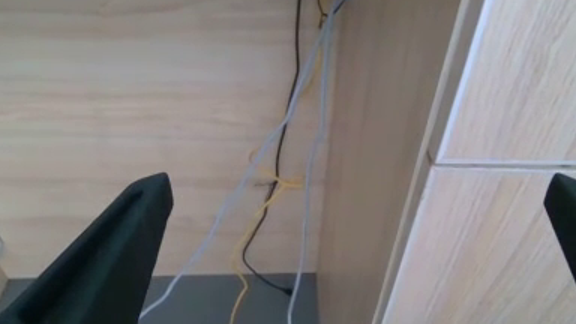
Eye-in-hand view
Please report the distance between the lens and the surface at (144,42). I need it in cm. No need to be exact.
Around 75 cm.
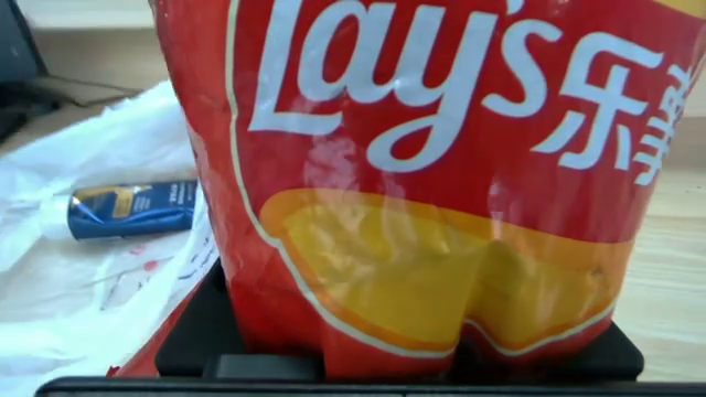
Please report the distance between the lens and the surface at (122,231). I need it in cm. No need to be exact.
Around 35 cm.
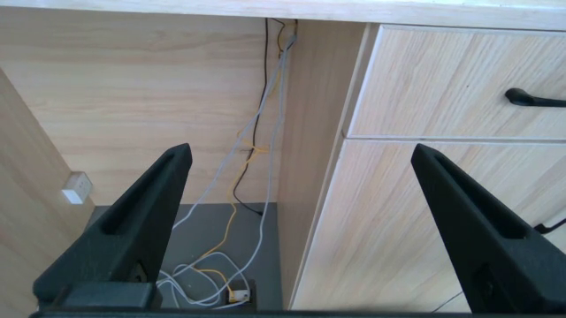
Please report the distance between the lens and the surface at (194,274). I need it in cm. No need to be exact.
Around 97 cm.
